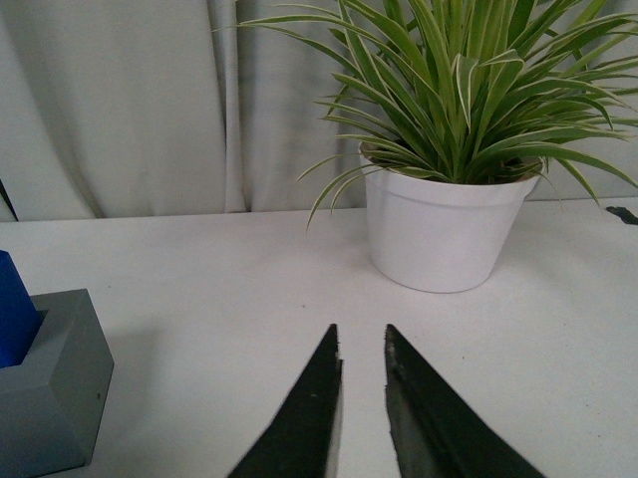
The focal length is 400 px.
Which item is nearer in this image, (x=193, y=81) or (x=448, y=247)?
(x=448, y=247)

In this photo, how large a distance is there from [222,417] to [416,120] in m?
0.305

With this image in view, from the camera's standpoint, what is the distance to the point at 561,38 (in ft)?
0.965

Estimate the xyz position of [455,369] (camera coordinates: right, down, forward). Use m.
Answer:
(0.112, 0.105, 0.327)

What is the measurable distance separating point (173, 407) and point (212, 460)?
0.185 feet

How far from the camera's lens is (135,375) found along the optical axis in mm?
323

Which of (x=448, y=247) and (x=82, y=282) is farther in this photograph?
(x=82, y=282)

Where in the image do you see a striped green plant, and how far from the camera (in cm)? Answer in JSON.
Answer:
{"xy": [439, 110], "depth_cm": 34.9}

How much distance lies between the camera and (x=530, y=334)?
1.188 ft

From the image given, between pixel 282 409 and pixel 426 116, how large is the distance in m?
0.351

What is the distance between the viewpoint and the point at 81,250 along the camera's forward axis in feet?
1.621

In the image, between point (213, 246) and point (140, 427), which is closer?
point (140, 427)

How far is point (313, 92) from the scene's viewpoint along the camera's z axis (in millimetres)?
492

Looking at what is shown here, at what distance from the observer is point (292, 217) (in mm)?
564

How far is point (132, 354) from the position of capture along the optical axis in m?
0.344

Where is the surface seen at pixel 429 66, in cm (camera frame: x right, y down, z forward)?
(9.5, -15.4, 34.1)

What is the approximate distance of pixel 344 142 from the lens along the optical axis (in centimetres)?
53.6

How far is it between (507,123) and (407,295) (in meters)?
0.187
